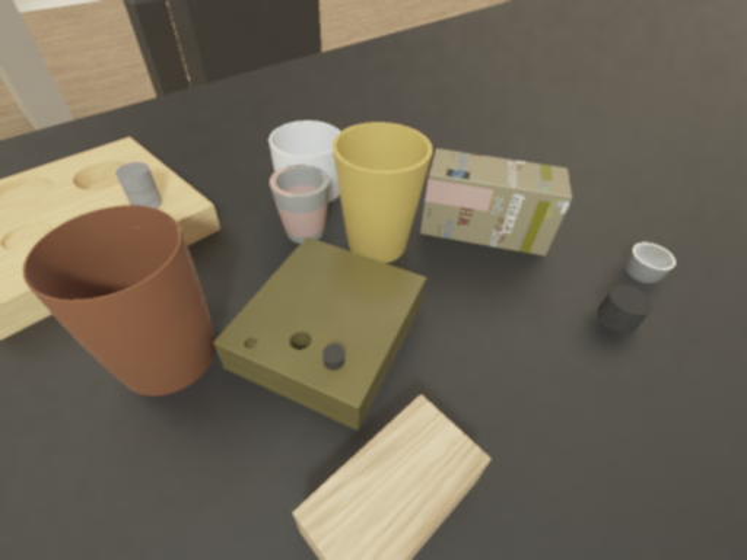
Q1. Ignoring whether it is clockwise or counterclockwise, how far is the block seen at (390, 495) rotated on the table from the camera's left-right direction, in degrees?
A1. 43

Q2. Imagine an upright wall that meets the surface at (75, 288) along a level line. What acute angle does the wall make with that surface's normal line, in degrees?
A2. 88

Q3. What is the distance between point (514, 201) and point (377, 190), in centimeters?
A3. 12

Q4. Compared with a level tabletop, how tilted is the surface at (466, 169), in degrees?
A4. 0

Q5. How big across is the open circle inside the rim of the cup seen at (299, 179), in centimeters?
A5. 4

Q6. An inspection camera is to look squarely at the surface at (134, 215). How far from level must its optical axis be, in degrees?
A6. 0

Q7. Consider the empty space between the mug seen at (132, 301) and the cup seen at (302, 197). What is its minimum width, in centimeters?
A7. 8

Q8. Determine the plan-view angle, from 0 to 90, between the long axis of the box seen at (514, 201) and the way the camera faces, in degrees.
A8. 78

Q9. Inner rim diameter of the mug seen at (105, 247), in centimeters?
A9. 7

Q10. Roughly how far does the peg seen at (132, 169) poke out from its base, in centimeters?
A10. 3

